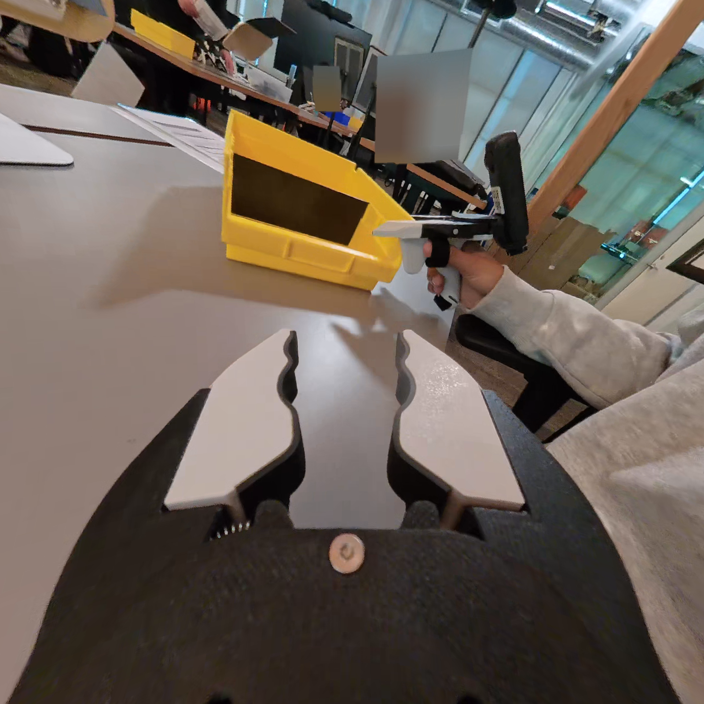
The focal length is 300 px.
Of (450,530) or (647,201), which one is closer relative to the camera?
(450,530)

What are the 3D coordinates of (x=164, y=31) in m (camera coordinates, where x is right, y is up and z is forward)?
(-1.156, 1.980, 1.824)

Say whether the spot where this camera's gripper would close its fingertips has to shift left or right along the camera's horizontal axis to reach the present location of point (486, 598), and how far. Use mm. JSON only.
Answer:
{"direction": "right", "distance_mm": 22}

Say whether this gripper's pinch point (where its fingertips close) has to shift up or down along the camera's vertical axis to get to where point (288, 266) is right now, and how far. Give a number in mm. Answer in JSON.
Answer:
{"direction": "up", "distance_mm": 90}

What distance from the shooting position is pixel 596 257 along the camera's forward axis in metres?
4.242

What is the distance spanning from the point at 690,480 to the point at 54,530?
34.5 centimetres

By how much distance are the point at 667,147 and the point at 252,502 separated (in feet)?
23.166

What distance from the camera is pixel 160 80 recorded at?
1907 mm

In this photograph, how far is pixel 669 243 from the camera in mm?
2866

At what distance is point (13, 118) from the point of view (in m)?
0.373

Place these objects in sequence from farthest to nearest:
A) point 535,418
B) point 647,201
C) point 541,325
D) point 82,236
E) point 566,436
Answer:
point 647,201
point 535,418
point 541,325
point 566,436
point 82,236

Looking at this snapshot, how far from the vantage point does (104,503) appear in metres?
0.061

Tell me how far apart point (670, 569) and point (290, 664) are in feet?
0.833

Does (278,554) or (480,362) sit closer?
(278,554)

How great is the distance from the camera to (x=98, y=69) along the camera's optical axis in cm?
186.9

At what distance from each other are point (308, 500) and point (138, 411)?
109mm

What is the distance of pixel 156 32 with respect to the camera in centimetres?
185.3

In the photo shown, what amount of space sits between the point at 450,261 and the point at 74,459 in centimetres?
38.0

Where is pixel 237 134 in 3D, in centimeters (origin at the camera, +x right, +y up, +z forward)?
(-17.2, 32.7, 44.4)

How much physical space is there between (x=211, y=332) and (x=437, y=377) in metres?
0.199

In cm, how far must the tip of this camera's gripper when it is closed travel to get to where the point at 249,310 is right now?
16.4

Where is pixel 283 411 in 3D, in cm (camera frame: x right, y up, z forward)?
(-1.9, -1.7, 8.3)

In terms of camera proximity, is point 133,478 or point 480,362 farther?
point 480,362

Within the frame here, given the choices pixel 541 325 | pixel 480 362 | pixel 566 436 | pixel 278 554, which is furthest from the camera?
pixel 480 362

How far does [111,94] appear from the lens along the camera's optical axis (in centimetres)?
192.6

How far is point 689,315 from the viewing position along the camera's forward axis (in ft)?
1.050

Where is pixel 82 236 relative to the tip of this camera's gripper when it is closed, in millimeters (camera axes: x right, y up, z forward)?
(-236, 93, 117)
